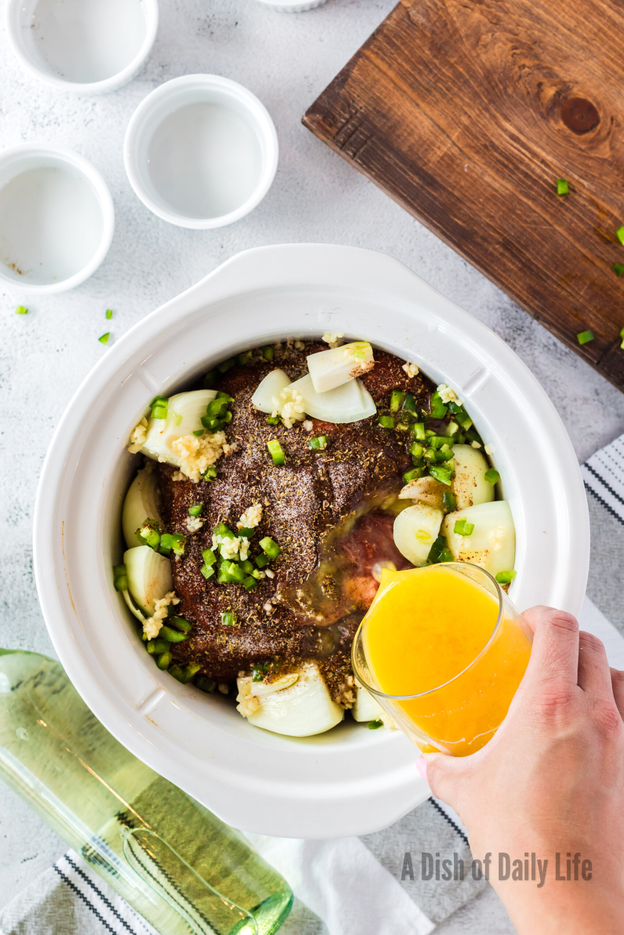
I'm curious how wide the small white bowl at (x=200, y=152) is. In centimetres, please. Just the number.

8.8

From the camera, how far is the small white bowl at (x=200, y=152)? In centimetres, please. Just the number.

54.8

